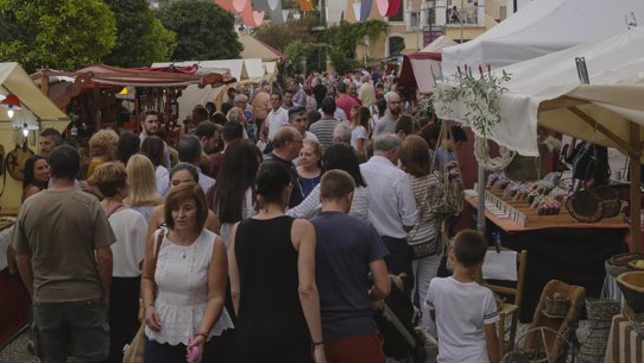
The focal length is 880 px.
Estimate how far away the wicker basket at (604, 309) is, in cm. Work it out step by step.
Edge pixels: (585, 308), (620, 308)
Real size ≈ 20.1 cm
Apparent size = 620 − 585 = 35 px
Depth = focal length × real size / apparent size = 880 × 20.1 / 35 = 505.4 cm
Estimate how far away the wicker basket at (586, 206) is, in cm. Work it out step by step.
Edge pixels: (565, 205), (603, 205)
Real size ≈ 30.6 cm
Apparent size = 603 − 565 = 38 px
Depth = focal length × real size / apparent size = 880 × 30.6 / 38 = 708.6 cm
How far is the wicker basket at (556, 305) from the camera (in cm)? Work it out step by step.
Edge pixels: (545, 305), (569, 305)
Real size ≈ 15.1 cm
Apparent size = 569 − 545 = 24 px
Depth = focal length × real size / apparent size = 880 × 15.1 / 24 = 553.7 cm
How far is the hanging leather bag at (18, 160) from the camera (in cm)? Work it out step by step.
Edge pixels: (25, 143), (10, 176)
Real size ≈ 34.9 cm
Apparent size = √((25 − 10)² + (176 − 143)²) = 36 px
Depth = focal length × real size / apparent size = 880 × 34.9 / 36 = 853.1 cm
